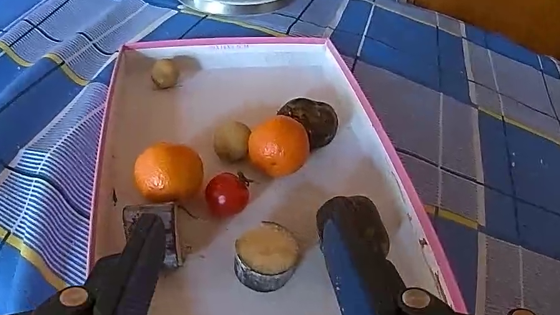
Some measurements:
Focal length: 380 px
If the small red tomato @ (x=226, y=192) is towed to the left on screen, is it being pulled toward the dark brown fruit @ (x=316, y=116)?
No.
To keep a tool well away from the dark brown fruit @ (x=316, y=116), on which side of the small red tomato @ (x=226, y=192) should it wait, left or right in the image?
Left.
